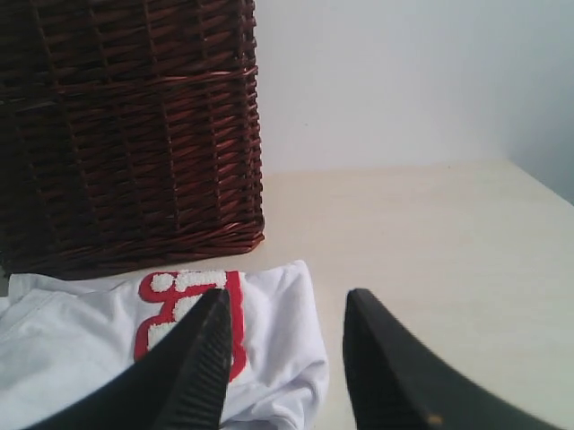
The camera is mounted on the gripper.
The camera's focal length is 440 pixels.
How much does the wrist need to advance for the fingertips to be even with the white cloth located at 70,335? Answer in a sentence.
The fingertips would draw level with the white cloth located at 70,335 after a forward move of 19.9 cm.

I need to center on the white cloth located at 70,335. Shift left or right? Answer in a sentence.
To bring the tool in line with the white cloth located at 70,335, nudge it left.

